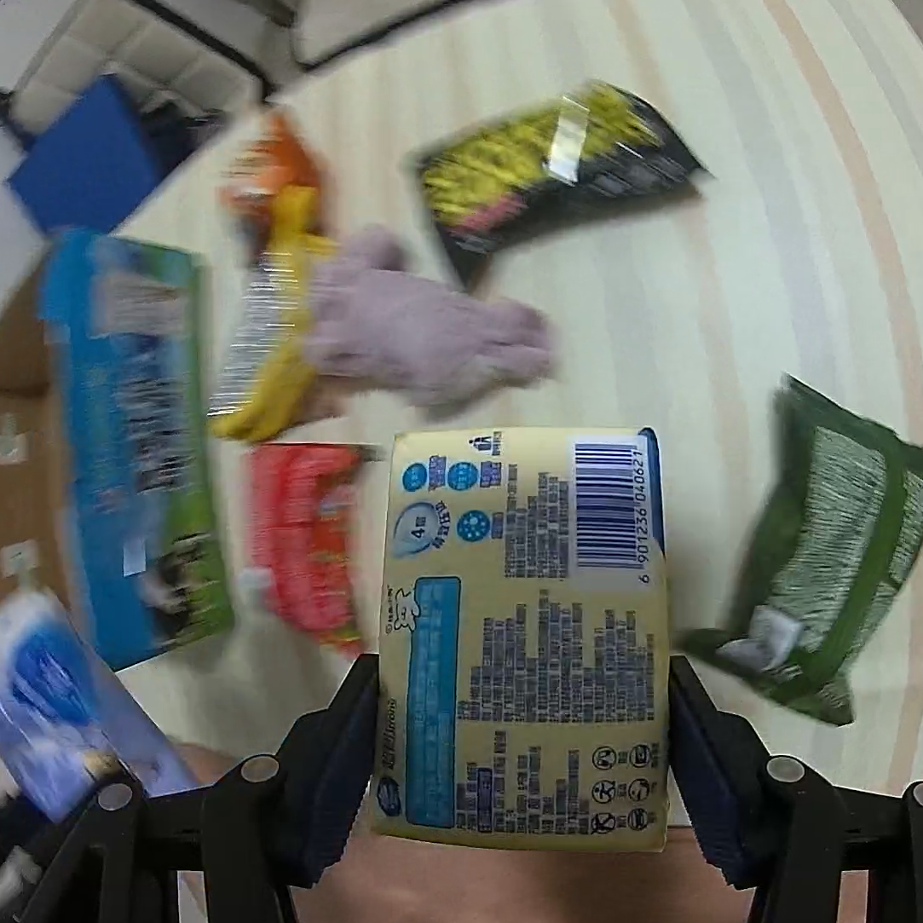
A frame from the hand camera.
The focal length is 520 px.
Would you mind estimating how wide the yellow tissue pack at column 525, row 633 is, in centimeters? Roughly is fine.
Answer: Something like 6 cm.
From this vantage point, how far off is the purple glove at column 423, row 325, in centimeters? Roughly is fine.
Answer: 19 cm.
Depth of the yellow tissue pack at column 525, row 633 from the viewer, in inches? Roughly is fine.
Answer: Depth: 4 in.
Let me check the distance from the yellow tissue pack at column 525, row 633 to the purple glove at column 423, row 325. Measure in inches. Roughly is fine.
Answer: That's roughly 5 in.
